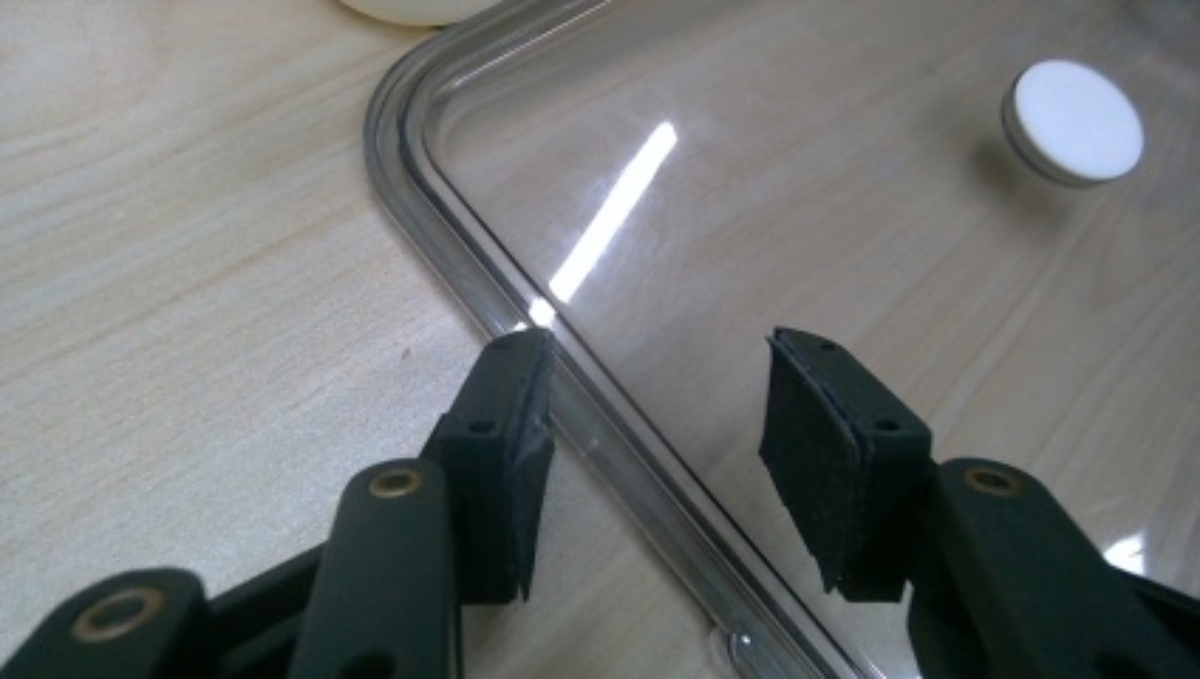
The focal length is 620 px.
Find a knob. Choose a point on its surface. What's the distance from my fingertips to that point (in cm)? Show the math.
Where the fingertips would meet: at (652, 380), depth ≈ 11.4 cm
Knob: at (1071, 120), depth ≈ 16.4 cm
Forward = object depth - fingertip depth = 16.4 - 11.4 = 5.0 cm
Right of the fingertips ≈ 11.7 cm
Down from the fingertips ≈ -6.7 cm
Distance = sqrt(forward^2 + right^2 + down^2) = sqrt(5.0^2 + 11.7^2 + (-6.7)^2) = 14.4 cm
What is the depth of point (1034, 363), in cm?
15.1
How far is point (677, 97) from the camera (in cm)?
15.5
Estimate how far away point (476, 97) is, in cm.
13.9
